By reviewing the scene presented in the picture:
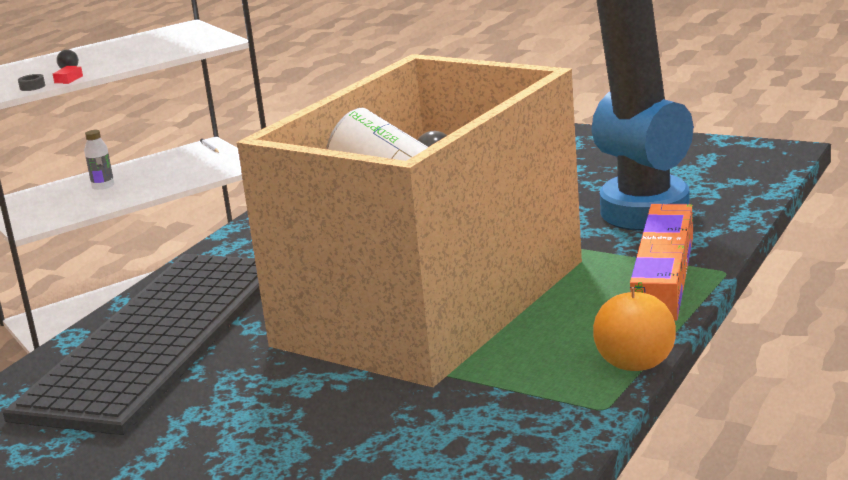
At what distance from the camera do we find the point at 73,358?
1.357m

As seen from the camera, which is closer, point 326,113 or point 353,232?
point 353,232

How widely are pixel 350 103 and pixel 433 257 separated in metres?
0.249

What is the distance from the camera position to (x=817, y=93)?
12.587 feet

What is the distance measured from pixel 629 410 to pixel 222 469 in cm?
36.0

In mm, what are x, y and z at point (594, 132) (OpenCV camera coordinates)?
(196, -124, 1562)

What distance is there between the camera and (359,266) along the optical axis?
1.261 metres

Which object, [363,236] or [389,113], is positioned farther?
[389,113]

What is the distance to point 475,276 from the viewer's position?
130.3cm

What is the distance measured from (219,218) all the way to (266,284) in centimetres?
208.6

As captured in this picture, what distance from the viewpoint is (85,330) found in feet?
4.765

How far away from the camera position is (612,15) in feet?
4.800

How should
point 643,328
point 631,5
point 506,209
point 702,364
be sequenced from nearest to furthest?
1. point 643,328
2. point 506,209
3. point 631,5
4. point 702,364

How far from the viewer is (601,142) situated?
5.123 ft

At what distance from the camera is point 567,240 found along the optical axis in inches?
57.26

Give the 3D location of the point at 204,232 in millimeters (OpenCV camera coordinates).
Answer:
(-537, -18, 3319)

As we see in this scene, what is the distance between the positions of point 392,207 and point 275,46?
12.309ft
